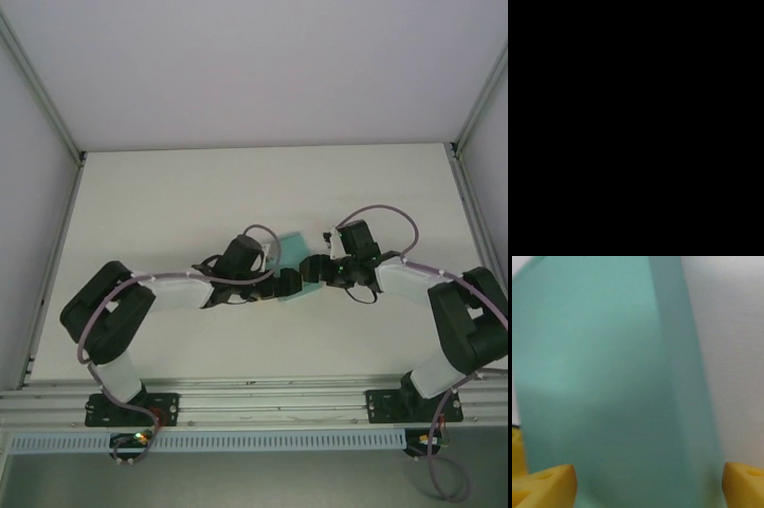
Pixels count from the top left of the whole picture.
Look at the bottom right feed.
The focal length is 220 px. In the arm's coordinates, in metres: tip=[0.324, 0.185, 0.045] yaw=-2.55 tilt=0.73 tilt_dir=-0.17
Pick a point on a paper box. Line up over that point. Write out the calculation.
Paper box: pixel (606, 397)
Where the gripper would land: (648, 474)
Error right in the picture ≈ -0.015 m
Error up in the picture ≈ 0.033 m
Picture right, in the arm's axes = (cos(yaw), sin(yaw)) = (cos(-2.55), sin(-2.55)) = (-0.830, -0.558)
Picture up, in the arm's axes = (-sin(yaw), cos(yaw)) = (0.558, -0.830)
Move = error right * picture right + error up * picture up = -0.015 * (-0.830, -0.558) + 0.033 * (0.558, -0.830) = (0.031, -0.019) m
Target = tip + move = (0.324, 0.185) + (0.031, -0.019) = (0.355, 0.166) m
Length of the move = sqrt(0.031^2 + (-0.019)^2) = 0.036 m
Lined up before moving (within 0.02 m)? 0.036 >= 0.02, so no
